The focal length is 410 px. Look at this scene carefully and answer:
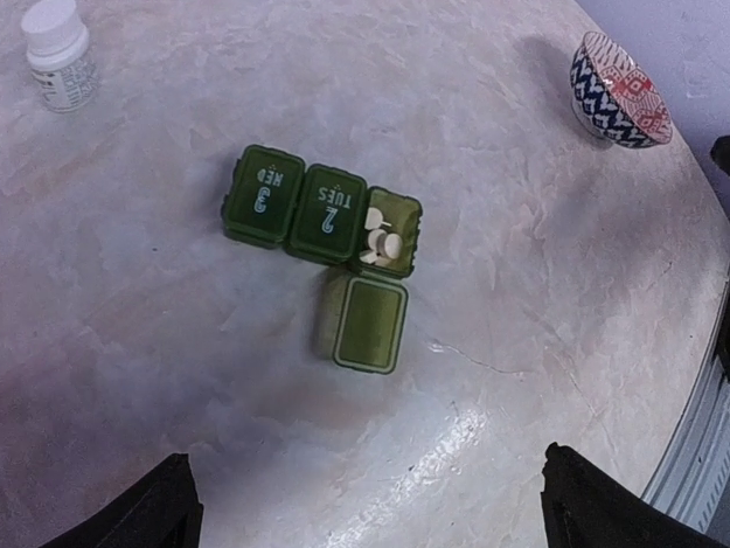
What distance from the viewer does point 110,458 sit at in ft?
0.45

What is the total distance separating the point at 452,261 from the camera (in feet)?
0.73

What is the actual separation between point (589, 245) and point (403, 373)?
6.88 inches

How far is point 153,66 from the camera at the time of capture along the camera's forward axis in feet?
0.64

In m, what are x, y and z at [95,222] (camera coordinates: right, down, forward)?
(-0.125, -0.024, 0.163)

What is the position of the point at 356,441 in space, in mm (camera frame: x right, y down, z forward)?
(-4, 75, 176)

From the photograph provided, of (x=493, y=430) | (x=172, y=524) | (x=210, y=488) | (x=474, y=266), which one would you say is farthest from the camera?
(x=474, y=266)

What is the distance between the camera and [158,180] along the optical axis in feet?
0.59

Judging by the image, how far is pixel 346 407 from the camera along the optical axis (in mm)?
179

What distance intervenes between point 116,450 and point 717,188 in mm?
757

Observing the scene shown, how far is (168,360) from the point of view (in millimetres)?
159

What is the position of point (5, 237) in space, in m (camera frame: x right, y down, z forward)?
(-0.172, -0.017, 0.144)

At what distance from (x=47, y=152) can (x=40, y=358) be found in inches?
4.08

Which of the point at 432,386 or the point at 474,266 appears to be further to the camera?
the point at 474,266

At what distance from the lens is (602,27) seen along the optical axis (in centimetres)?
48.3

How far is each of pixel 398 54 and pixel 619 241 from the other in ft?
0.72

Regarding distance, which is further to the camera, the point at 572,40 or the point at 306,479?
the point at 572,40

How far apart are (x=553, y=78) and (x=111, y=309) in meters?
0.38

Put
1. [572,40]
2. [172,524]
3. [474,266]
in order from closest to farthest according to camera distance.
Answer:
[172,524] → [474,266] → [572,40]

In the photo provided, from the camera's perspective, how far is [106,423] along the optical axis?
14.2 centimetres

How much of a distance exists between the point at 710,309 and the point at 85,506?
519 millimetres

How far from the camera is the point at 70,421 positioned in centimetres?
13.6

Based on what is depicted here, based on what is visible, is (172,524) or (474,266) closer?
(172,524)
